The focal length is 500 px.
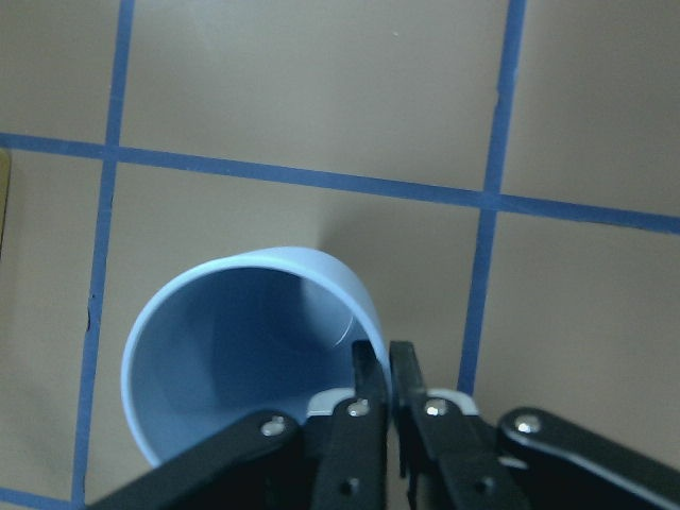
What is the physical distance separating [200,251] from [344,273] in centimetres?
14.2

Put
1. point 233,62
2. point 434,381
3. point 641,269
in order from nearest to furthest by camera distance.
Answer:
point 434,381 < point 641,269 < point 233,62

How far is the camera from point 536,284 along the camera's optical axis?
287 mm

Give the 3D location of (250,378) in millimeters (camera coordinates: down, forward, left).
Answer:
(52, 208, 41)

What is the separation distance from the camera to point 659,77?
27.3 centimetres

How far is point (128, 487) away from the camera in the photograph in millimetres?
89

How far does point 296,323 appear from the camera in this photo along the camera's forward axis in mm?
254

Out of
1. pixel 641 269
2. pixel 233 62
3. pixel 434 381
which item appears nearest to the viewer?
pixel 434 381

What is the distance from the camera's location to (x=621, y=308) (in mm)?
282

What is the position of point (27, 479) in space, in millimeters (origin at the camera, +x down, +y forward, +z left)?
(153, 334, 218)

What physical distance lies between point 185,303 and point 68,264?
202mm

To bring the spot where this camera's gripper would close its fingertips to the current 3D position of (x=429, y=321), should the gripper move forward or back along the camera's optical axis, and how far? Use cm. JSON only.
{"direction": "forward", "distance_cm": 13.7}

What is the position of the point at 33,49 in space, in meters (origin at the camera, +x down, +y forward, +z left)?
(-0.132, 0.319, 0.204)

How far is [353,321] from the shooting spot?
0.251 meters

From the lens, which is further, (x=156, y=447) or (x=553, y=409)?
(x=553, y=409)

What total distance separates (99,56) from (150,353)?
246 mm

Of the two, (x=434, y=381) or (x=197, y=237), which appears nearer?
(x=434, y=381)

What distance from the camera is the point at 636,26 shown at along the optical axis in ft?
0.897

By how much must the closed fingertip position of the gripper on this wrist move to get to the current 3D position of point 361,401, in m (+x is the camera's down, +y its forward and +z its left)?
(-0.003, -0.040, 0.008)

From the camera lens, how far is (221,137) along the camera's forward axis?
0.306 meters

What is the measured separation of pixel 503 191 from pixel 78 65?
27.7cm

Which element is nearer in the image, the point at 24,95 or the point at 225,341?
the point at 225,341

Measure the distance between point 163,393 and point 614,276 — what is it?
0.807ft

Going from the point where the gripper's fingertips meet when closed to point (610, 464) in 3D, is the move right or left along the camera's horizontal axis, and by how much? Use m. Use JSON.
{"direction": "right", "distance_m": 0.037}

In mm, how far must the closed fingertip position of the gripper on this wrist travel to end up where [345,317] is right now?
95

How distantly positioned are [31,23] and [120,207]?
133mm

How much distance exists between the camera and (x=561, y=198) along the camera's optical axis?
28.3 cm
